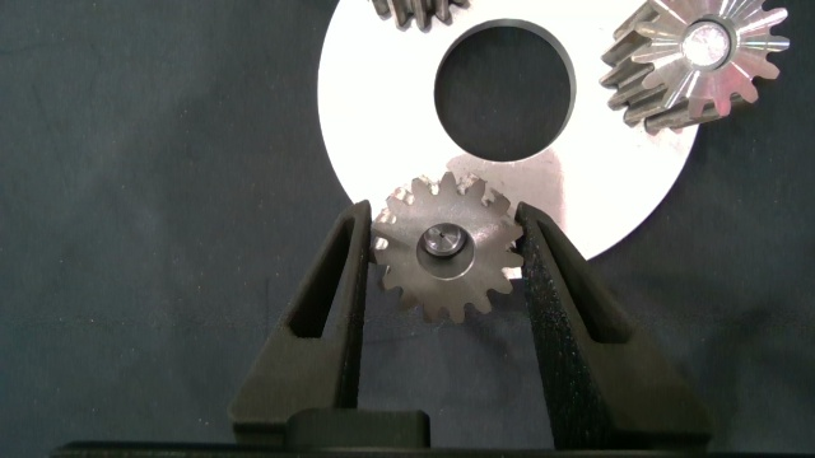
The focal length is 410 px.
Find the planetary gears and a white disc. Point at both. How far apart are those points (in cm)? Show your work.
Planetary gears: pixel (448, 248), depth ≈ 11.4 cm
White disc: pixel (381, 115), depth ≈ 15.6 cm
Difference across the image ≈ 5.3 cm
Depth difference = 15.6 - 11.4 = 4.2 cm
Total distance = sqrt(difference across the image^2 + depth difference^2) = sqrt(5.3^2 + 4.2^2) = 6.8 cm
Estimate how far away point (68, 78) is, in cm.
17.0
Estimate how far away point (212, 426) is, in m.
0.180
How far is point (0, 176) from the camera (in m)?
0.176
